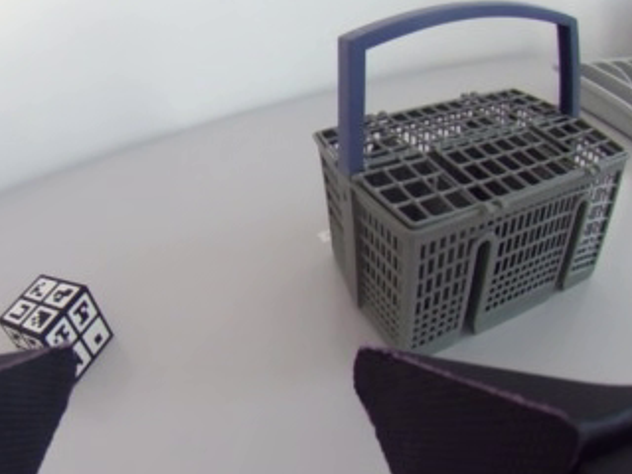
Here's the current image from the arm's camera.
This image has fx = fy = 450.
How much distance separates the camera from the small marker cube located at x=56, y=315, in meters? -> about 0.290 m
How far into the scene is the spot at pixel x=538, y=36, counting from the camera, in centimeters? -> about 89.9 cm
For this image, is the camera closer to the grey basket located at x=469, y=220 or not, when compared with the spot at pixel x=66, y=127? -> yes
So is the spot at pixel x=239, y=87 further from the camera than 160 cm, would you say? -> no
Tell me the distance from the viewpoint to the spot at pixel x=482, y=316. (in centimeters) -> about 30.9 cm
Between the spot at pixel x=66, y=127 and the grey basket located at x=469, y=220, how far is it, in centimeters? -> about 64.6 cm
